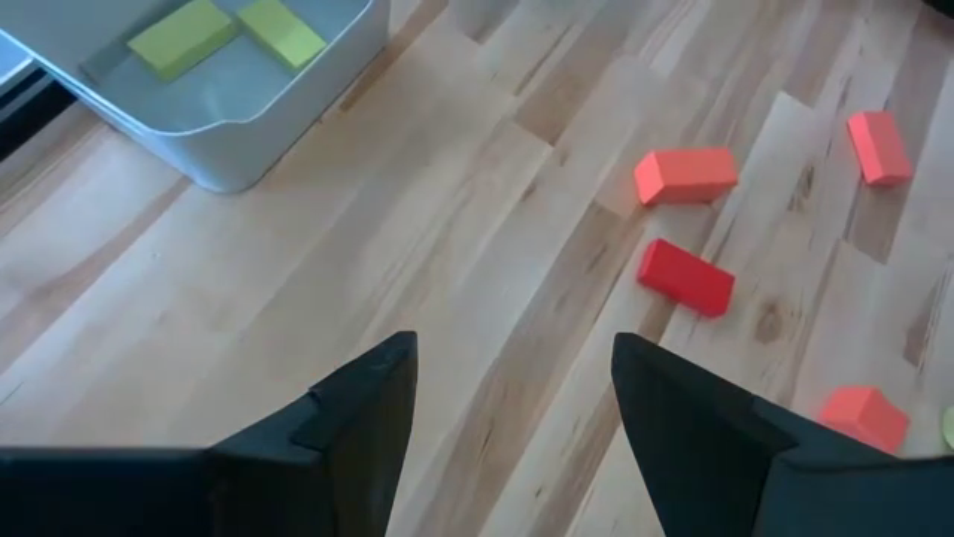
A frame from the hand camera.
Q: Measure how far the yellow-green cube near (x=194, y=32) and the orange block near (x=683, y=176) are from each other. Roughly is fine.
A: My estimate is 34cm.
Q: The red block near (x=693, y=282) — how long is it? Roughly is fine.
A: 6cm.
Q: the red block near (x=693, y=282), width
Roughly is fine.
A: My estimate is 3cm.
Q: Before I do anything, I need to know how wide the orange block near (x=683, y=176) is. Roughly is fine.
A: Around 4cm, I'd say.
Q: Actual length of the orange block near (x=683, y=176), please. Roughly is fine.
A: I'd say 7cm.
